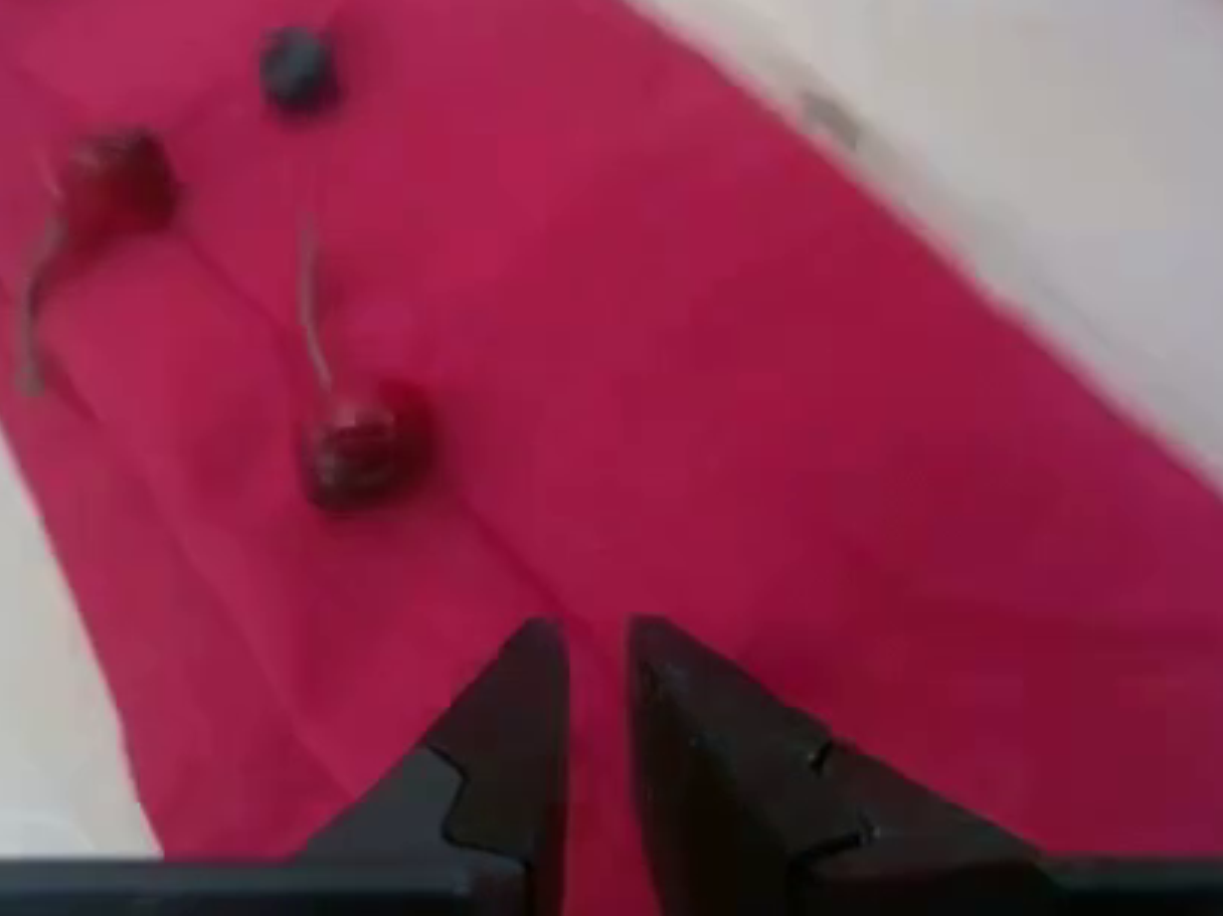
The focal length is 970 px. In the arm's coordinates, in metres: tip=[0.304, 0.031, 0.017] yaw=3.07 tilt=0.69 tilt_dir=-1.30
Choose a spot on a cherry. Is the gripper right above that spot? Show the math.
Cherry: at (362, 443)
Spot straight below the gripper: (629, 671)
Error right in the image ~ -0.035 m
Error up in the image ~ 0.032 m
Image right, in the arm's axes = (cos(yaw), sin(yaw)) = (cos(3.07), sin(3.07)) = (-0.997, 0.072)
Image up, in the arm's axes = (-sin(yaw), cos(yaw)) = (-0.072, -0.997)
Move = error right * image right + error up * image up = -0.035 * (-0.997, 0.072) + 0.032 * (-0.072, -0.997) = (0.033, -0.034) m
New position = tip + move = (0.304, 0.031) + (0.033, -0.034) = (0.337, -0.003) m
Distance to move = sqrt(0.033**2 + (-0.034)**2) = 0.047 m
Lined up (within 0.02 m)? 0.047 >= 0.02, so no
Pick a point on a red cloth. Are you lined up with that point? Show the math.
Red cloth: at (797, 392)
Spot straight below the gripper: (629, 671)
Error right in the image ~ 0.025 m
Error up in the image ~ 0.036 m
Image right, in the arm's axes = (cos(yaw), sin(yaw)) = (cos(3.07), sin(3.07)) = (-0.997, 0.072)
Image up, in the arm's axes = (-sin(yaw), cos(yaw)) = (-0.072, -0.997)
Move = error right * image right + error up * image up = 0.025 * (-0.997, 0.072) + 0.036 * (-0.072, -0.997) = (-0.028, -0.034) m
New position = tip + move = (0.304, 0.031) + (-0.028, -0.034) = (0.276, -0.003) m
Distance to move = sqrt((-0.028)**2 + (-0.034)**2) = 0.044 m
Lined up (within 0.02 m)? 0.044 >= 0.02, so no
